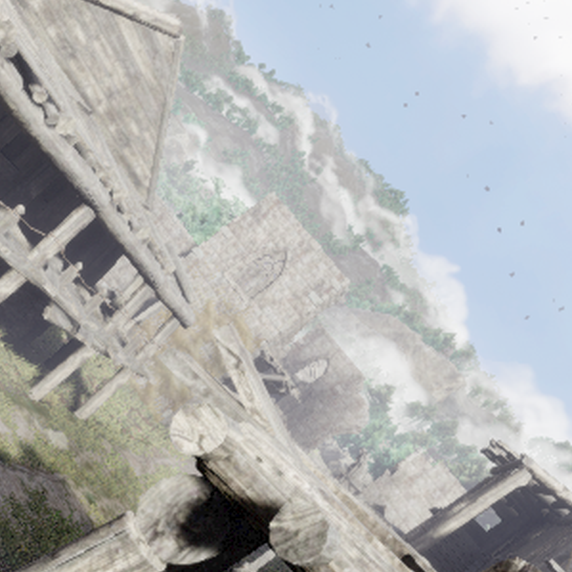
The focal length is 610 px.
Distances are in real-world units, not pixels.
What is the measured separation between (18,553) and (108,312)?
11.2 meters

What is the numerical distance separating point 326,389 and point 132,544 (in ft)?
162

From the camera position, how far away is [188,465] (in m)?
27.1

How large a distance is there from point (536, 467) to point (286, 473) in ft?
62.1

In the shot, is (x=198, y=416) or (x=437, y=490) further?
(x=437, y=490)

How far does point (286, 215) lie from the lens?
3082 cm

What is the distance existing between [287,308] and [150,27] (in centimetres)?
1680

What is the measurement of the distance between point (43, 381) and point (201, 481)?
14.3 meters

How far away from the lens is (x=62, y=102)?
11.8 metres

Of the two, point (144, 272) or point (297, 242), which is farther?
point (297, 242)

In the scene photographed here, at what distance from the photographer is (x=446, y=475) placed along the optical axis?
162 feet

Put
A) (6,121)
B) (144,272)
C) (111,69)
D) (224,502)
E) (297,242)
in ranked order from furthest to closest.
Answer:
(297,242) → (144,272) → (111,69) → (6,121) → (224,502)

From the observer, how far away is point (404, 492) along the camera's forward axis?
49080 mm

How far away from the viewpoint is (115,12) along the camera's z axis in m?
13.7

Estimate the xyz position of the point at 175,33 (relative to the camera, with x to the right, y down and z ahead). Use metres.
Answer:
(-2.75, -6.00, 14.97)

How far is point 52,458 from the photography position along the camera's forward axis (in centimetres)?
1379

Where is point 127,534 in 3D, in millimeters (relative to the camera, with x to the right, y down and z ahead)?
(-963, 1497, 3484)

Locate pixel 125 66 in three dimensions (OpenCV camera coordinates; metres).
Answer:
(-3.92, -5.22, 14.72)

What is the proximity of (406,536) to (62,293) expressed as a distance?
16778mm

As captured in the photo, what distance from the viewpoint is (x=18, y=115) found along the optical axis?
10864 mm

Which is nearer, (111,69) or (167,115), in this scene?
(111,69)

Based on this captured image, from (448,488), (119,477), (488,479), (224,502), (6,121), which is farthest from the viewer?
(448,488)

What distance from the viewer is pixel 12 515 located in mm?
10341
